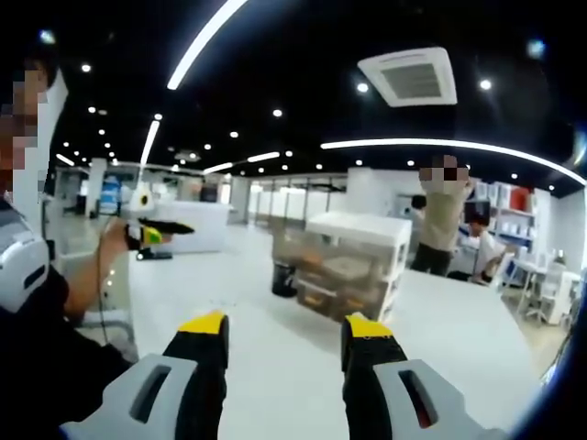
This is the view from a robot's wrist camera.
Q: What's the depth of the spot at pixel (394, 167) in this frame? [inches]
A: Estimated at 173.5 inches.
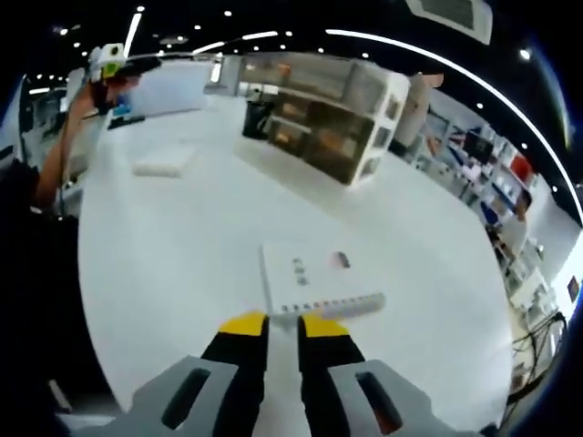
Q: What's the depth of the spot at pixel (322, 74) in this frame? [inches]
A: Estimated at 6.9 inches.
